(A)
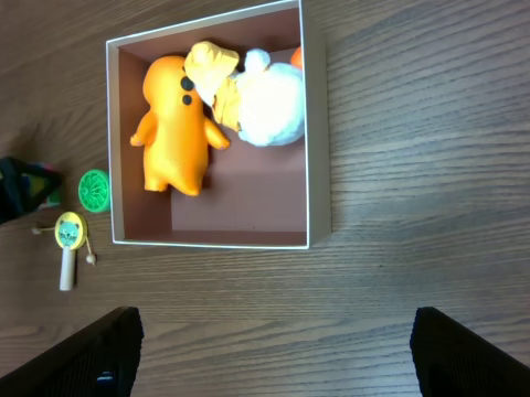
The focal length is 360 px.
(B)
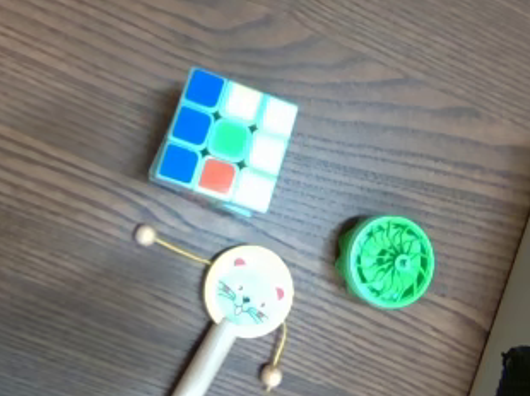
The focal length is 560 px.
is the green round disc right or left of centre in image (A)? left
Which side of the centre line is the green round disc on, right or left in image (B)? right
